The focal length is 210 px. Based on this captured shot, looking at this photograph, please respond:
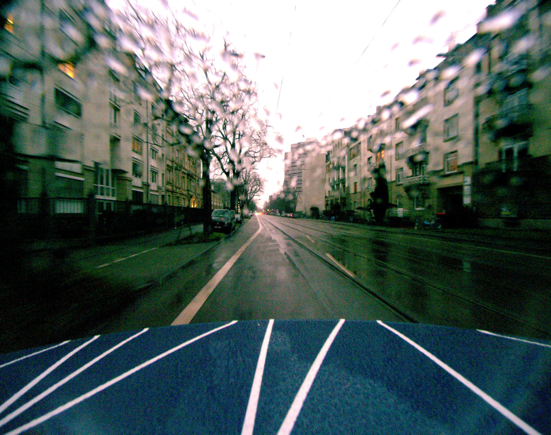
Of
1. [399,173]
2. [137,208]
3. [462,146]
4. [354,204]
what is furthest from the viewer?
[354,204]

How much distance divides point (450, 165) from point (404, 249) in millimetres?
18992

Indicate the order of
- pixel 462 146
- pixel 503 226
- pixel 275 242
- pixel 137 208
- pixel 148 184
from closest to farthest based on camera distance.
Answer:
pixel 275 242
pixel 137 208
pixel 503 226
pixel 462 146
pixel 148 184

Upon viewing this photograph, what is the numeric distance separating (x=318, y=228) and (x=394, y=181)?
1625 centimetres

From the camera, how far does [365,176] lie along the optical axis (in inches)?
1455

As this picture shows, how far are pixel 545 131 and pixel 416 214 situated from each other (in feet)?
40.1

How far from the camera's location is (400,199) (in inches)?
1143

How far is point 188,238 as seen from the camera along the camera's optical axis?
12.2 m

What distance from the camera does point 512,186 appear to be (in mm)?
15927

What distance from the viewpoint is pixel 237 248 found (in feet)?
32.6

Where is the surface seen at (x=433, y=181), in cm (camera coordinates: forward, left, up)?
(2245, -1683, 388)

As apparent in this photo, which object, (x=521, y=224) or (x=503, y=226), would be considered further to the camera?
(x=503, y=226)

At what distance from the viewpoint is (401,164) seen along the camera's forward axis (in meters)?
28.0

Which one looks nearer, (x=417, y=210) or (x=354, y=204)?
(x=417, y=210)

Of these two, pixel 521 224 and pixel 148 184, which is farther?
pixel 148 184

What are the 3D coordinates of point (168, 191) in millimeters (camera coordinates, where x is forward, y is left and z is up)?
(30313, 15614, 3842)

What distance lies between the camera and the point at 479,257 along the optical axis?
774cm

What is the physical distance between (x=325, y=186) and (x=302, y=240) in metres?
55.1

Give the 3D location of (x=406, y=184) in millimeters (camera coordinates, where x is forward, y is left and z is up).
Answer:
(25458, -15801, 3952)

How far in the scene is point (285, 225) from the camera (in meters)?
24.9

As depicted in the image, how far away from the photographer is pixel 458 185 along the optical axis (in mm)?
19870

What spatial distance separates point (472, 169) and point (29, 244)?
29648mm

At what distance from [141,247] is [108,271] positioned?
394cm
